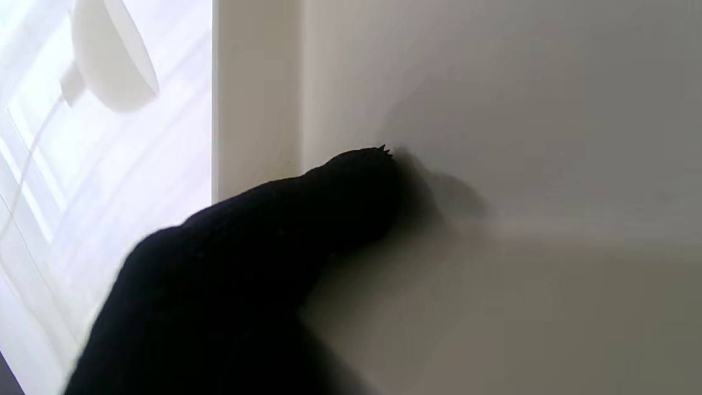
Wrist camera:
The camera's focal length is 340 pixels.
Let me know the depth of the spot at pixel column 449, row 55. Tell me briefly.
Looks like 4.4 inches.

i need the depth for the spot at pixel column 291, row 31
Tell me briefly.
6.2 inches.

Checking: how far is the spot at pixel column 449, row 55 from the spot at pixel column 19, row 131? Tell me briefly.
approx 16.0 inches

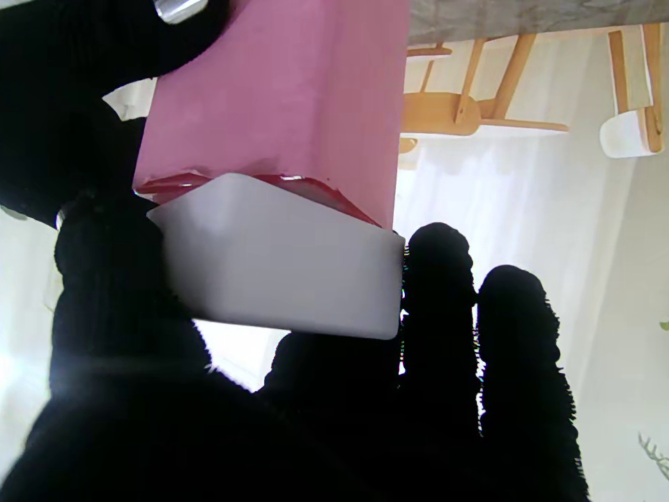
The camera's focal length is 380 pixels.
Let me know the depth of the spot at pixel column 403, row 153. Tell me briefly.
Looks like 19.3 inches.

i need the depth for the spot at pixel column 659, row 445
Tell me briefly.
12.5 inches.

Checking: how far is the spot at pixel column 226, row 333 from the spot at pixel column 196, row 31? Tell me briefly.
approx 22.6 inches

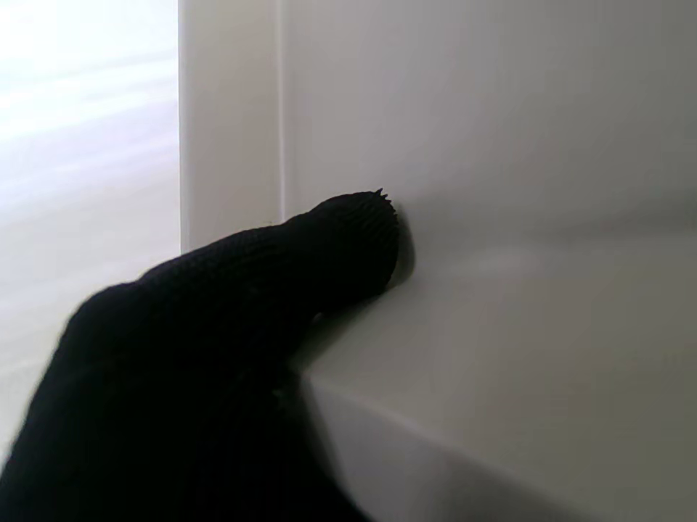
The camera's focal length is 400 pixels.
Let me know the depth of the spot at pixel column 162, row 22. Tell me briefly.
Looks like 8.3 inches.

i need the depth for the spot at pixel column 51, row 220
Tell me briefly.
7.6 inches.

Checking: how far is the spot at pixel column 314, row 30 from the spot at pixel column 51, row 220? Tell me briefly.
approx 6.1 inches

